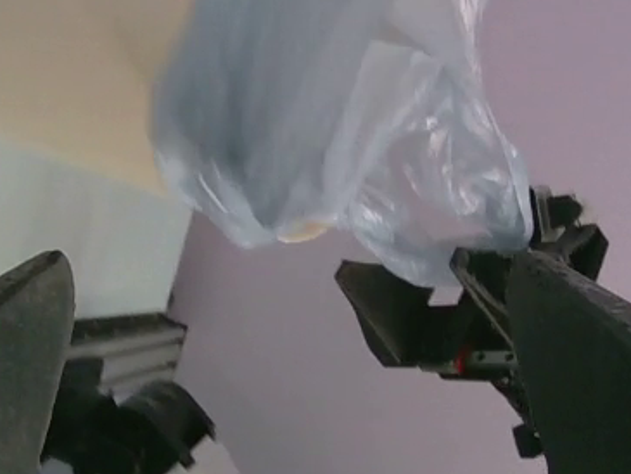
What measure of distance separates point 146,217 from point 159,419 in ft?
0.78

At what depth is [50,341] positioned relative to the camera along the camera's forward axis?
0.448 ft

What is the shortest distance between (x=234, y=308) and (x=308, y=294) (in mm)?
99

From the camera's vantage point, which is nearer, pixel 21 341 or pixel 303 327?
pixel 21 341

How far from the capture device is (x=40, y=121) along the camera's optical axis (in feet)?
0.77

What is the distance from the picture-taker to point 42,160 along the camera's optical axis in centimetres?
56.3

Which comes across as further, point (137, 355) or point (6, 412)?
point (137, 355)

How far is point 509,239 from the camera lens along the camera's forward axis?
39.4 centimetres

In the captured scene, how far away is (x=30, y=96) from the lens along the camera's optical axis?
9.03 inches

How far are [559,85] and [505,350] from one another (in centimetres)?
50.4

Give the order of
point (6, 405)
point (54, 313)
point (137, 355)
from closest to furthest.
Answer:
point (6, 405) → point (54, 313) → point (137, 355)

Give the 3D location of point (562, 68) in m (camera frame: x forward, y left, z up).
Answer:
(0.865, -0.289, 0.199)

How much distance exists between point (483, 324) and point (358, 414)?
1.517ft

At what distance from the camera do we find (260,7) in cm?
16.2

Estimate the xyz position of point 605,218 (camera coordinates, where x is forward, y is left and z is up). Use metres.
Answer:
(0.851, -0.329, 0.022)

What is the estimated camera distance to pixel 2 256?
548 mm

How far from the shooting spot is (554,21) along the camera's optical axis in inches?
34.21

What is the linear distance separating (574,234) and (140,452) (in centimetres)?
35.8

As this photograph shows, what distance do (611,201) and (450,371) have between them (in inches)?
18.81

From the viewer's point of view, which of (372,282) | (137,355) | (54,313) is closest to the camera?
(54,313)

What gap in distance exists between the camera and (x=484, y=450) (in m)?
0.87

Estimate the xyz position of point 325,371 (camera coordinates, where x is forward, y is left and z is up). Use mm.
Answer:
(914, -12, -160)

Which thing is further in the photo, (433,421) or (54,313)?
(433,421)
